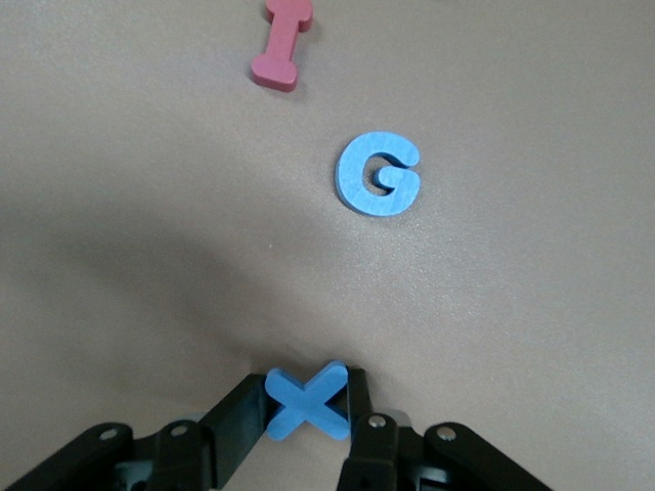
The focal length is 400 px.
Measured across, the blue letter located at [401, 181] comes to 30 mm.
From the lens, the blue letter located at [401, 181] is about 146 mm away.
